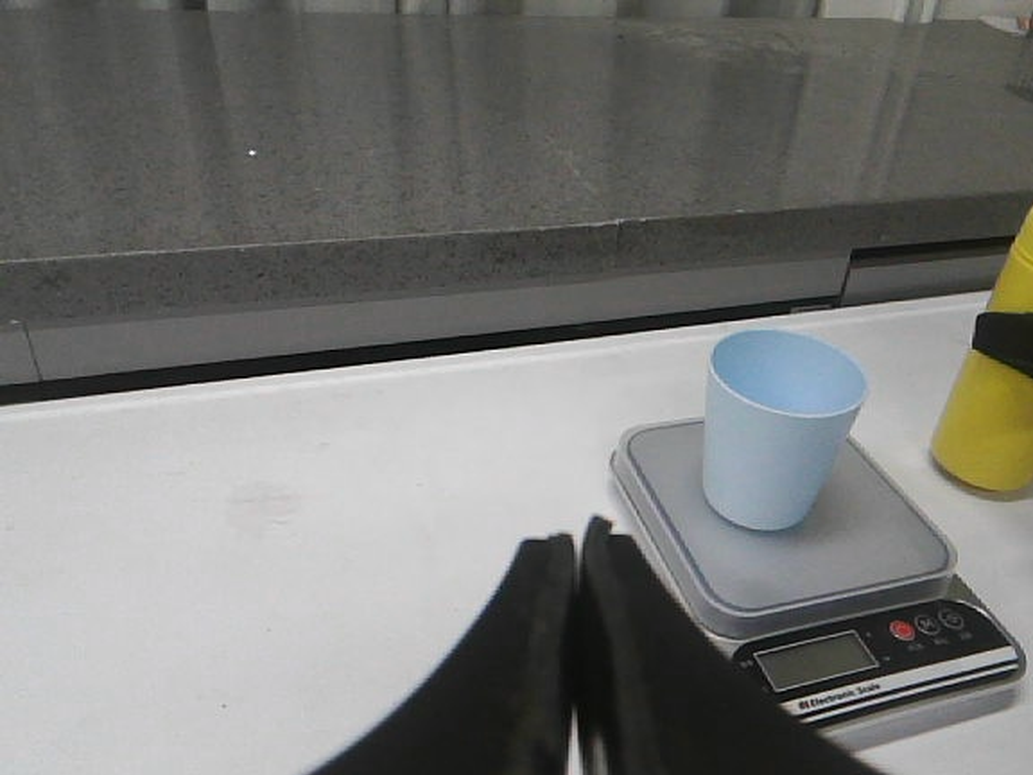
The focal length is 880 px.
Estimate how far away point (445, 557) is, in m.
0.47
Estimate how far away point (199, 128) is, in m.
0.69
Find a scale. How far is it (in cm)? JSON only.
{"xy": [847, 610], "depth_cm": 42.5}
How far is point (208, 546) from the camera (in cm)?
45.9
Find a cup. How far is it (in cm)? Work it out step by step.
Location: (782, 390)
Opposite edges: (768, 530), (793, 333)
Apparent size = sqrt((793 - 768)^2 + (530 - 333)^2) = 199 px
Physical size: about 10.0 cm
Distance from the camera = focal length * physical size / apparent size = 880 * 10.0 / 199 = 44.2 cm
